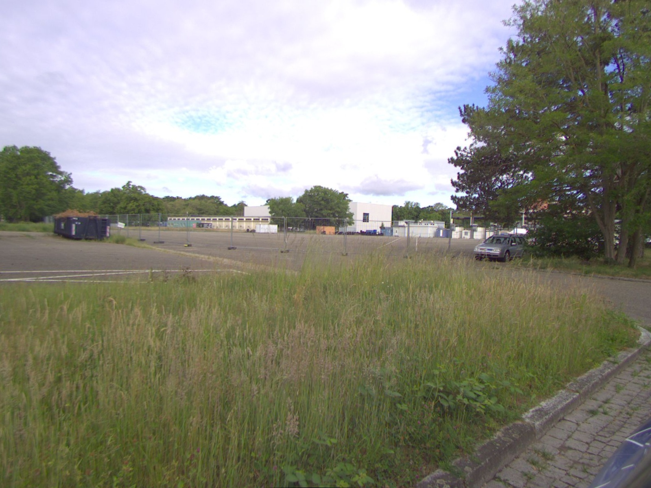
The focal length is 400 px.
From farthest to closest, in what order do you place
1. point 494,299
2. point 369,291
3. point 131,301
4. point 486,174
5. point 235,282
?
1. point 486,174
2. point 235,282
3. point 369,291
4. point 494,299
5. point 131,301

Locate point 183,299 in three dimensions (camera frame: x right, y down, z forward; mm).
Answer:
(-1823, 686, 5148)

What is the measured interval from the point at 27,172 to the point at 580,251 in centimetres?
7428

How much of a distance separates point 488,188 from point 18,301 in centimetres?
2918

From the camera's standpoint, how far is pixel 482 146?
75.4ft

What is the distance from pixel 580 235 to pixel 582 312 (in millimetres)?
15438

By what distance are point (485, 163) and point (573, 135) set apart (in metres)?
10.2

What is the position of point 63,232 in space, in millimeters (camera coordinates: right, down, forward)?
(-18865, -830, 28576)

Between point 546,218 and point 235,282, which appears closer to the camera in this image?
point 235,282

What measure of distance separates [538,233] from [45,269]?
2046 centimetres

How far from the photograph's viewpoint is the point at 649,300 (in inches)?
400

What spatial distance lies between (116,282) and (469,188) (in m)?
24.4

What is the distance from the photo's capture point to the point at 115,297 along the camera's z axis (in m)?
5.31

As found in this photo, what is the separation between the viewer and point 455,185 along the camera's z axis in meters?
29.5

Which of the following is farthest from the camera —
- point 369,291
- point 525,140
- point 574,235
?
point 525,140

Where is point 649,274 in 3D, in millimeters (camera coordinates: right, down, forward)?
(12104, 1102, 15489)

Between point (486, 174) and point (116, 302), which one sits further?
point (486, 174)

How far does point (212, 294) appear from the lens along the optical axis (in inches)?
222

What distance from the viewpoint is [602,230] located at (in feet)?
62.1

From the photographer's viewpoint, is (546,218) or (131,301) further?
(546,218)

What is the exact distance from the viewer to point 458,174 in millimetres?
27157

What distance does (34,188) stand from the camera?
209ft

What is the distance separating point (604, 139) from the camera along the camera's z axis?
15.4m
